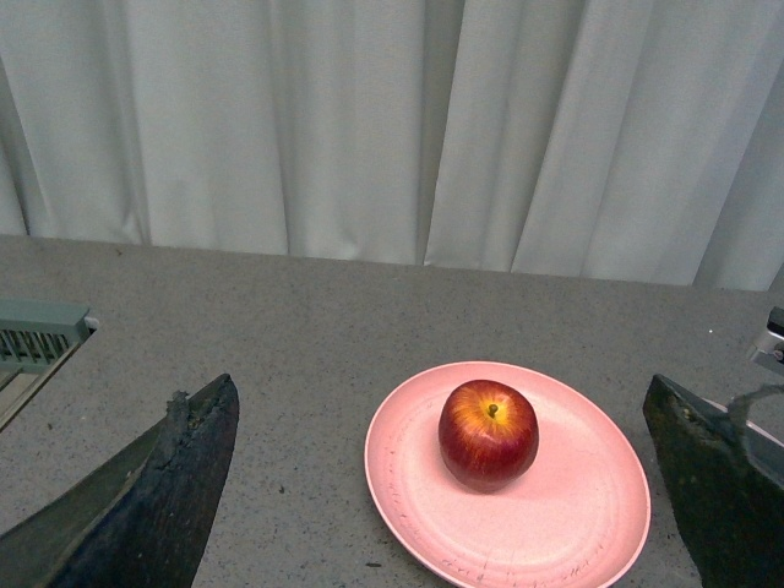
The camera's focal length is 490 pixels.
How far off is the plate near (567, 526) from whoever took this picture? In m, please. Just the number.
0.372
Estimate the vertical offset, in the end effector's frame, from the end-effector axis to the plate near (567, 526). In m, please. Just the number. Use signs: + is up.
-0.268
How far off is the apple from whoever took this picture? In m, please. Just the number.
0.364
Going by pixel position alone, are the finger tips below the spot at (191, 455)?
no
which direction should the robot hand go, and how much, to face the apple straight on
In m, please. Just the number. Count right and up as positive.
+0.062, -0.195
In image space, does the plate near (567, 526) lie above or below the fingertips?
below
